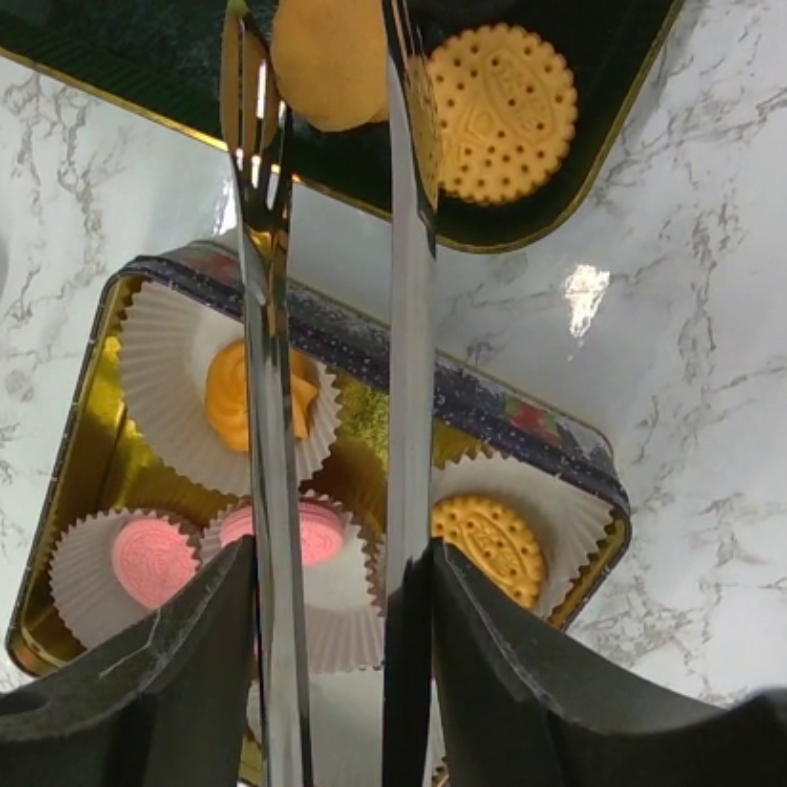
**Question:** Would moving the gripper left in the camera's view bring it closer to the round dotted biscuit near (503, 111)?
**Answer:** No

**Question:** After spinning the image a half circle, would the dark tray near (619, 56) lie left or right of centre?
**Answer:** Left

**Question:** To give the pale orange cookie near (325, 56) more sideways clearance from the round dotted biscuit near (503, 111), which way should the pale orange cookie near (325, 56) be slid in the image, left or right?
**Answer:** Left

